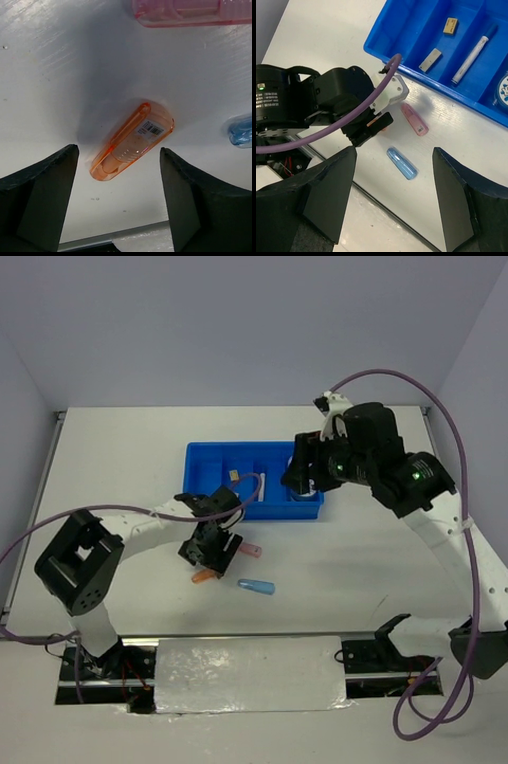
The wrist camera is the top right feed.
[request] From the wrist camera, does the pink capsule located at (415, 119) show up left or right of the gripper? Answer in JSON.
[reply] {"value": "right"}
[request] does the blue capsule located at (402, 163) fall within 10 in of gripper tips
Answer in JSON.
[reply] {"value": false}
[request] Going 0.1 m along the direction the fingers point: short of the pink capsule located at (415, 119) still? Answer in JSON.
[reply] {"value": true}
